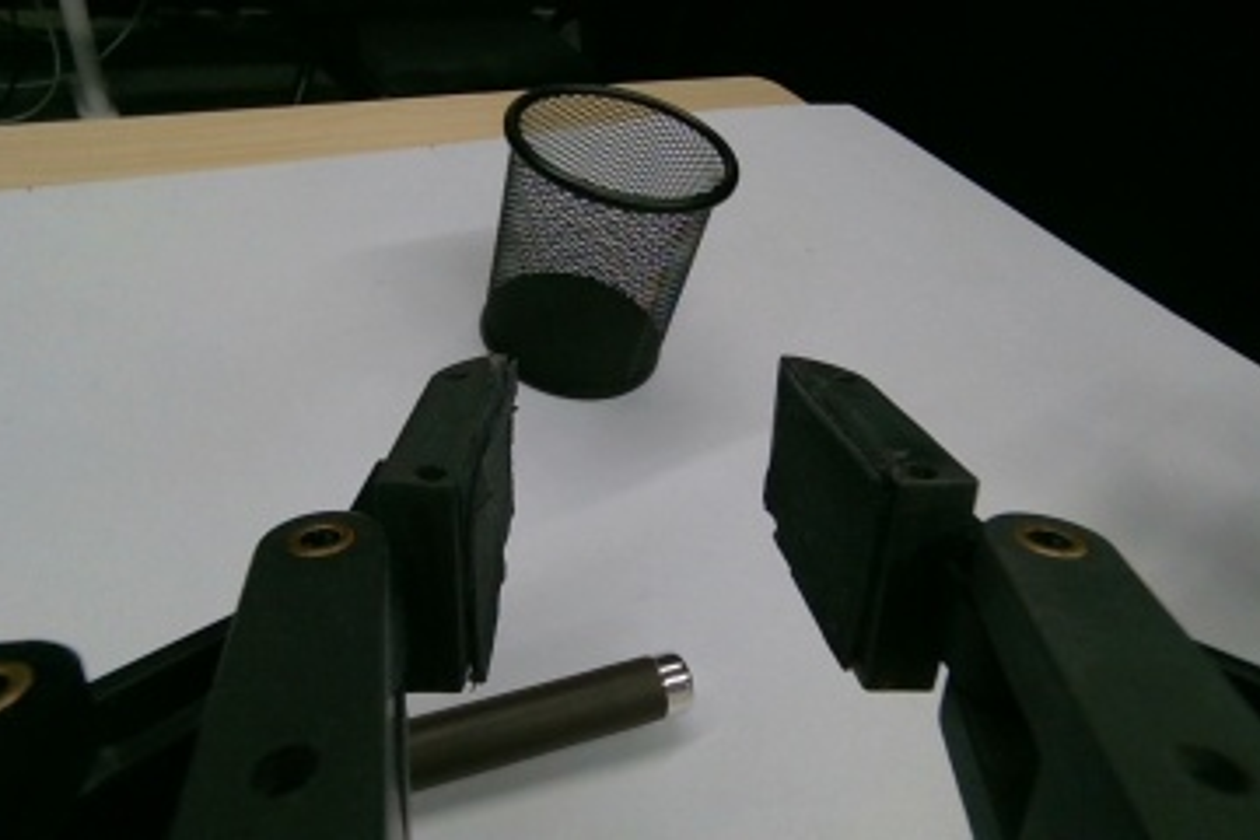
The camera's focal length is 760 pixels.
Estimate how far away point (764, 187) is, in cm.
50.4
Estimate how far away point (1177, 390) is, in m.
0.442
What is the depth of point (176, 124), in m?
0.435
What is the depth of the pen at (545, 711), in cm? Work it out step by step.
True size ~ 1.7 cm
Endpoints: (539, 687), (555, 748)
Size in pixels = sqrt((555 - 539)**2 + (748 - 687)**2) = 63 px
Depth = focal length * true size / size in pixels = 760 * 1.7 / 63 = 20.5 cm
